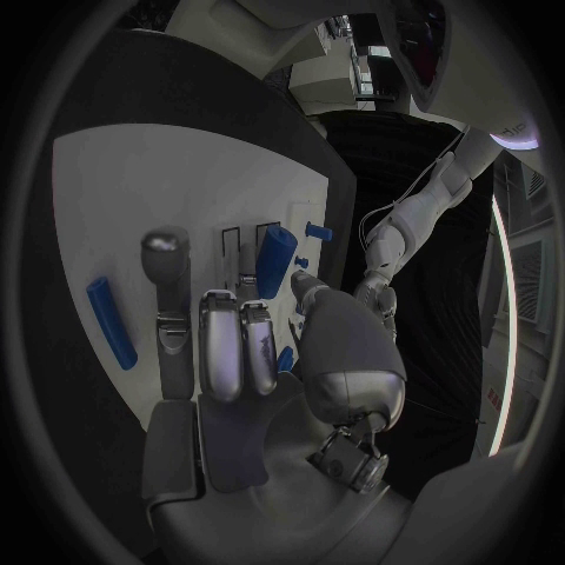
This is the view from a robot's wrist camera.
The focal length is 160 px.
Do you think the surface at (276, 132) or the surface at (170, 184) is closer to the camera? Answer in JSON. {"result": "surface at (170, 184)"}
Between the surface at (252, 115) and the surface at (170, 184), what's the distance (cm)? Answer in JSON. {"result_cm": 10.2}
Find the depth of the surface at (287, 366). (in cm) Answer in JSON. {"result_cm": 32.0}
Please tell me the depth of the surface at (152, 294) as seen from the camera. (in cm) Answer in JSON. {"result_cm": 9.4}
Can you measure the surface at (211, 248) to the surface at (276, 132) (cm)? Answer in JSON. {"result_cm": 13.6}
